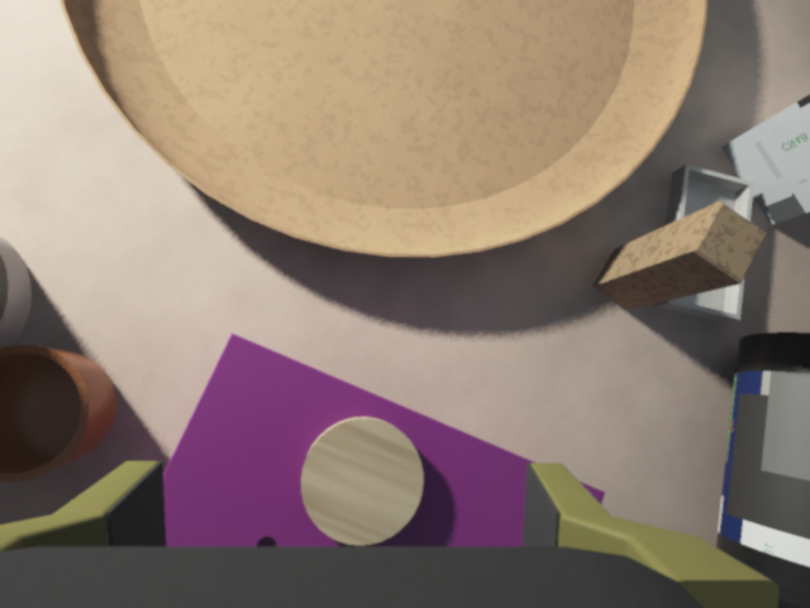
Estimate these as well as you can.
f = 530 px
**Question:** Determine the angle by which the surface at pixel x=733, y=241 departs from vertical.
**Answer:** 90 degrees

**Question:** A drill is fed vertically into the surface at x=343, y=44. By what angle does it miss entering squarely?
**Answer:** 0 degrees

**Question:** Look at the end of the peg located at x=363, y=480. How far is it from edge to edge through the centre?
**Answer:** 1.4 inches

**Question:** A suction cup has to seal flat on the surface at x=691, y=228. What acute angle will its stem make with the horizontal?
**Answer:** 0 degrees

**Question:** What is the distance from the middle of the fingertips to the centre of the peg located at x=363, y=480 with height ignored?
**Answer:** 0.2 inches

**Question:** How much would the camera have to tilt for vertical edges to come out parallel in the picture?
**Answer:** 79 degrees

